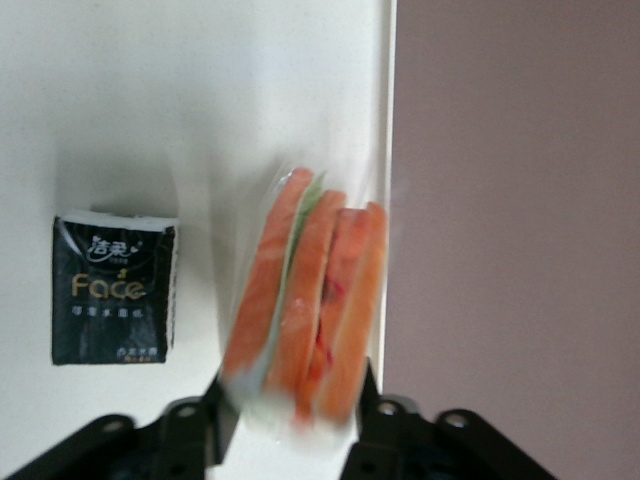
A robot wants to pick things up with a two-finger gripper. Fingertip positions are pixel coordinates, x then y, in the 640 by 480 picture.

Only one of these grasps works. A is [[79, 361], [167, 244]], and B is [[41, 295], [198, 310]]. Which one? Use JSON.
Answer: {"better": "B", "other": "finger_hits_object"}

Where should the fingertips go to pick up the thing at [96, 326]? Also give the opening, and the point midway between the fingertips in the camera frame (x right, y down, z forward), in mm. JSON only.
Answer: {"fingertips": [[44, 278], [197, 286]], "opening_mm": 75, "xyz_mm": [-107, 22, 205]}

